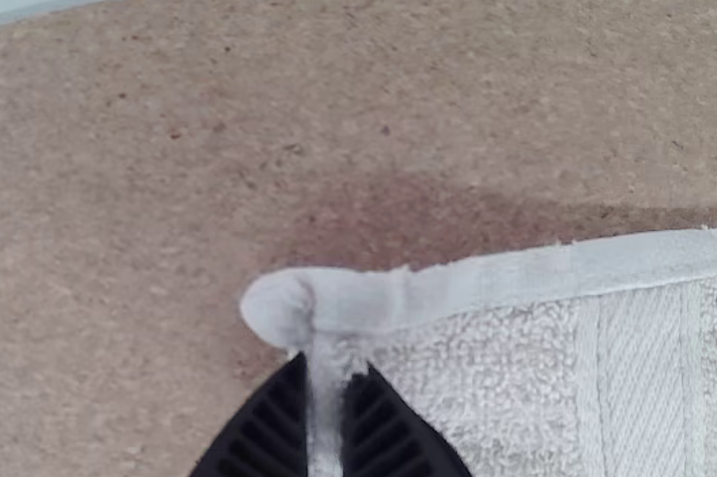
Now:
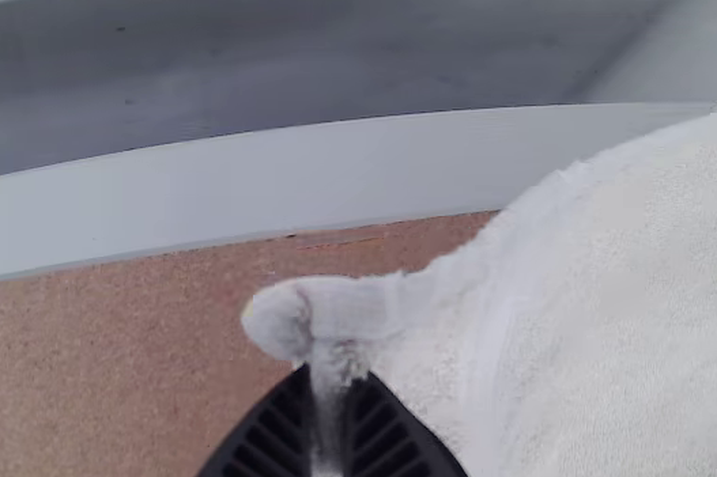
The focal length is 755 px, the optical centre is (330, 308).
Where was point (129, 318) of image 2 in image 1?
[474, 84]
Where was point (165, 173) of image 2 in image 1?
out of view
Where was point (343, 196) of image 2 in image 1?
out of view
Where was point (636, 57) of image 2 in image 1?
out of view
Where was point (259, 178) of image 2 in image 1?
out of view
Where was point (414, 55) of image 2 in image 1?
out of view
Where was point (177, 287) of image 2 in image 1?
[572, 33]
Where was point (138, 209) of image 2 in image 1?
out of view
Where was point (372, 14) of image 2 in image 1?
out of view
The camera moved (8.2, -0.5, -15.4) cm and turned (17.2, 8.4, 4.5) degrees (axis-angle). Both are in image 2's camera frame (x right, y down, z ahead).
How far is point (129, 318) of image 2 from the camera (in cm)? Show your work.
Match in image 1: (474, 84)
Lens distortion: too large to triangulate
Estimated depth ≈ 28.3 cm
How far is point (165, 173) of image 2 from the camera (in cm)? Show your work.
Match in image 1: out of view, so can't triangulate
Estimated depth ≈ 30.2 cm
